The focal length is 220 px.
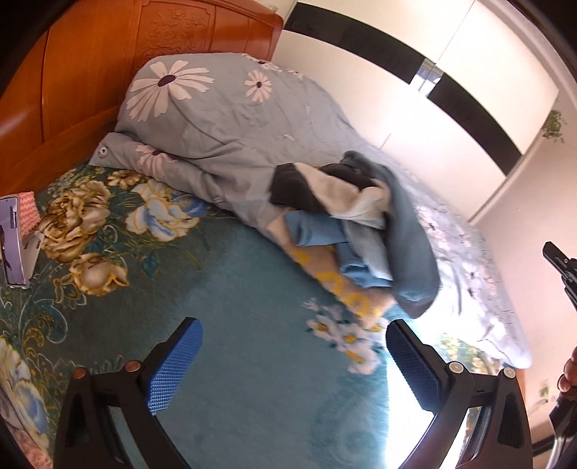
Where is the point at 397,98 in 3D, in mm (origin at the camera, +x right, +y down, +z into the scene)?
(685, -977, 1056)

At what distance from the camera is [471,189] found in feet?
4.09

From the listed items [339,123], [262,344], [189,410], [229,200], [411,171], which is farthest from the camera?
[411,171]

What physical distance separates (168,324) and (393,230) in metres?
0.39

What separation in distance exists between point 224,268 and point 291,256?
0.13 metres

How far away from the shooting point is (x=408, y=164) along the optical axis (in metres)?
1.34

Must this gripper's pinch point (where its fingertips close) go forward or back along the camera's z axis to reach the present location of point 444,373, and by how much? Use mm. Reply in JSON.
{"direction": "back", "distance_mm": 72}

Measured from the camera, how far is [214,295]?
344mm

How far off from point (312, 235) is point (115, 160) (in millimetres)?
470

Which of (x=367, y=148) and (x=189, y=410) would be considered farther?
(x=367, y=148)

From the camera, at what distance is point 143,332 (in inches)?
10.21

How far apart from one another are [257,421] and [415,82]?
5.659ft

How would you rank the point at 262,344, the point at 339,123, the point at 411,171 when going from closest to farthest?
the point at 262,344 < the point at 339,123 < the point at 411,171

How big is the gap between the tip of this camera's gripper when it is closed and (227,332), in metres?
0.23

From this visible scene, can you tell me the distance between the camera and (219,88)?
1.344 feet

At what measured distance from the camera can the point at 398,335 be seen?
0.298 feet

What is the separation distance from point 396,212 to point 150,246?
1.420 ft

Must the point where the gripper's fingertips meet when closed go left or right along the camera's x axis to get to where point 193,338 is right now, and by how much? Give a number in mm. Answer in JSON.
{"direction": "left", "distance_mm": 47}

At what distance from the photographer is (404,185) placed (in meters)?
0.96

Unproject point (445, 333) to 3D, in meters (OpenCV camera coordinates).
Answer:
(0.454, 0.238, 0.505)

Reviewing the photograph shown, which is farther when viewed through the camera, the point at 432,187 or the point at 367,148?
the point at 432,187

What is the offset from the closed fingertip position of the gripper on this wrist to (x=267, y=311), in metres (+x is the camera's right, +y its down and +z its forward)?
(-0.038, 0.066, 0.236)

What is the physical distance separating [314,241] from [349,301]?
13.0 centimetres

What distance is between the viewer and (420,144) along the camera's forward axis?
121.0cm

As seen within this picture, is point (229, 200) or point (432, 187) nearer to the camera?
point (229, 200)

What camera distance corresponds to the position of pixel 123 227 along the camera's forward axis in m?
0.33

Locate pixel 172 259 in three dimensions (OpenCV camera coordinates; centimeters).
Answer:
(-20.3, 1.3, 34.6)
